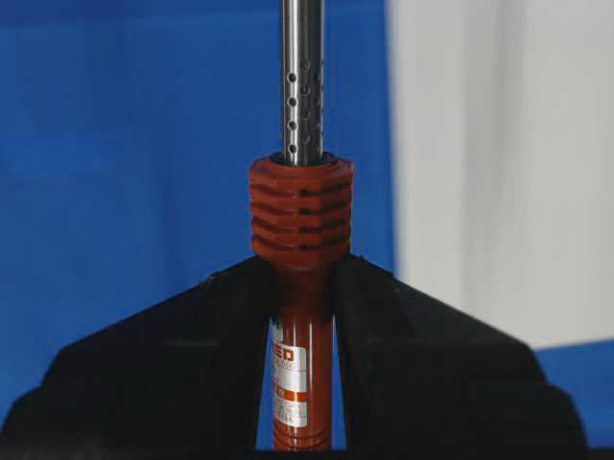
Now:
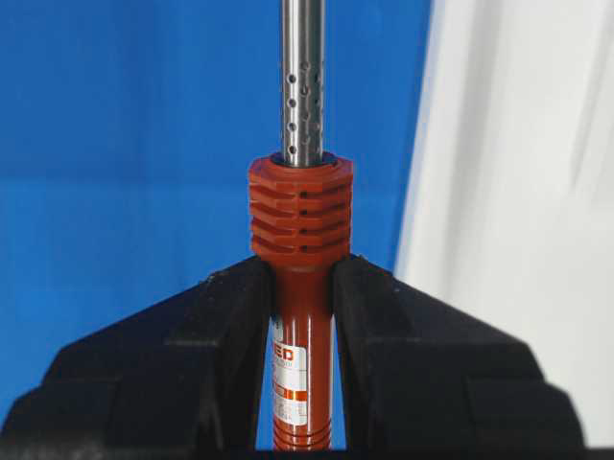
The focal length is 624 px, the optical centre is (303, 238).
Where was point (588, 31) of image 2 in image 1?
out of view
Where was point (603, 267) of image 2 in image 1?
[604, 34]
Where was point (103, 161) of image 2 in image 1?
out of view
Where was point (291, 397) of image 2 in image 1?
moved
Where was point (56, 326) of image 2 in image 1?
[15, 159]
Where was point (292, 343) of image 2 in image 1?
moved
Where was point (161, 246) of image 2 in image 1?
[109, 53]
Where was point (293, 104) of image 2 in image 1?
moved
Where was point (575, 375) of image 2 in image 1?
[588, 166]
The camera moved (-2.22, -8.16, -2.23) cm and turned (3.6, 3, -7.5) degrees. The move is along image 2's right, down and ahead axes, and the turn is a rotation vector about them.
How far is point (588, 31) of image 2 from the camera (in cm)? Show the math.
In image 1: out of view, so can't triangulate
Depth by eye ≈ 30.0 cm
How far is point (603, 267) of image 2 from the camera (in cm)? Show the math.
In image 1: (604, 34)
Lens distortion: small
Without the rotation = (604, 34) rotated by (-3.6, -3, 7.5) degrees = (581, 118)
Shift in y = 118 − 267 = -149 px
Pixels from centre = 118 − 238 = -120 px
Depth = (focal length × move down − pixels from centre × move ahead) ÷ shift = (624 × (-8.16) − (-120) × (-2.23)) ÷ (-149) = (-5091.84 − 267.6) ÷ (-149) = -5359.44 ÷ (-149) = 36.0 cm
